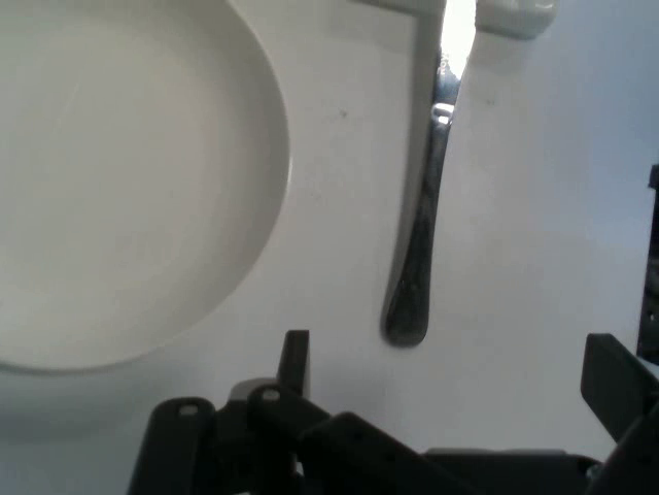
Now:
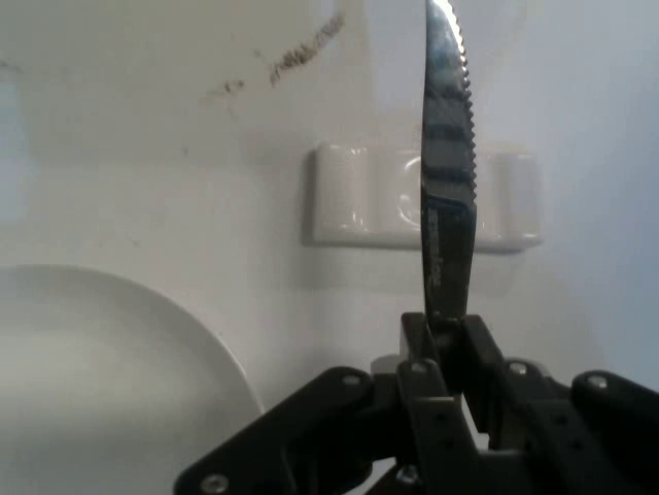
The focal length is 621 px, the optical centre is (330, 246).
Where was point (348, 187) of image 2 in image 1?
out of view
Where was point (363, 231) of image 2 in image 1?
out of view
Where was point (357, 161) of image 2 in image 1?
out of view
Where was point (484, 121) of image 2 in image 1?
out of view
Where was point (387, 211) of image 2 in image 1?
out of view
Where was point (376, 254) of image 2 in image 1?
[397, 17]
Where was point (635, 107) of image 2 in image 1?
out of view
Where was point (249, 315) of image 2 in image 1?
[276, 48]
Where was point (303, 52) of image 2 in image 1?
out of view
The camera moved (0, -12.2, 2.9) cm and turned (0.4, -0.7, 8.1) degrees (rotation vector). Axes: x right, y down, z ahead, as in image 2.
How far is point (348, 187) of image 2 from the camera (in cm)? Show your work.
Match in image 1: out of view, so can't triangulate
Estimated depth ≈ 27.6 cm
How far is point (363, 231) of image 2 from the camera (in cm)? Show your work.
Match in image 1: out of view, so can't triangulate
Estimated depth ≈ 27.4 cm
